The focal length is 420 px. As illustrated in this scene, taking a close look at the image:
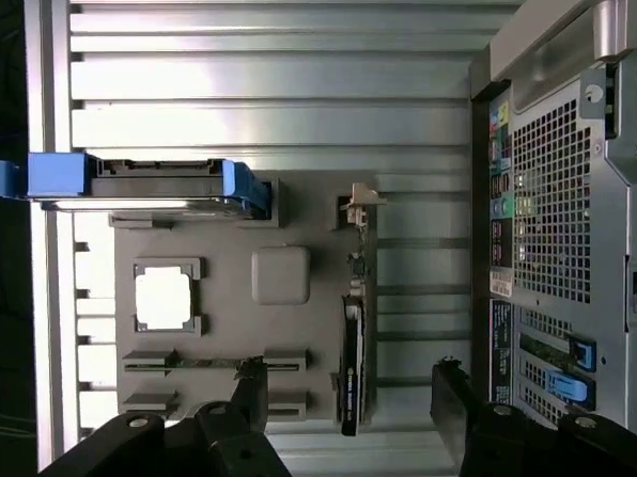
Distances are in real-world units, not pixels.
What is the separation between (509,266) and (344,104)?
0.186m

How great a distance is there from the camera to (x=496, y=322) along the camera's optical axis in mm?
341

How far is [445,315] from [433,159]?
133 millimetres

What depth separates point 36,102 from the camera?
36.1cm

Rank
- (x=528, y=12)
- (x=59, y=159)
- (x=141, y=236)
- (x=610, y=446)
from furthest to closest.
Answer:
(x=141, y=236) > (x=528, y=12) > (x=59, y=159) > (x=610, y=446)

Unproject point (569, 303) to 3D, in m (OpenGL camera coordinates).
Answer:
(0.141, -0.037, -0.232)

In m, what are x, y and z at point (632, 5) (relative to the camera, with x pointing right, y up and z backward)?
(0.143, 0.106, -0.190)

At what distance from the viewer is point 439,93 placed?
0.356 meters

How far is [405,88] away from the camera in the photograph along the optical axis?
35.6cm

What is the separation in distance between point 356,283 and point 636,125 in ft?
0.573

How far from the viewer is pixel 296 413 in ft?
1.089

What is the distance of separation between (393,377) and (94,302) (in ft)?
0.870

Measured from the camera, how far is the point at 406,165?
0.357 m

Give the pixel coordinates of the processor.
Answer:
(162, 299)

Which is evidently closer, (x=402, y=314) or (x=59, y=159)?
(x=59, y=159)

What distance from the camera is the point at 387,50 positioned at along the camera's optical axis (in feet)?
1.170

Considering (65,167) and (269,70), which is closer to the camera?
(65,167)

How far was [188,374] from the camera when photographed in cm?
35.1
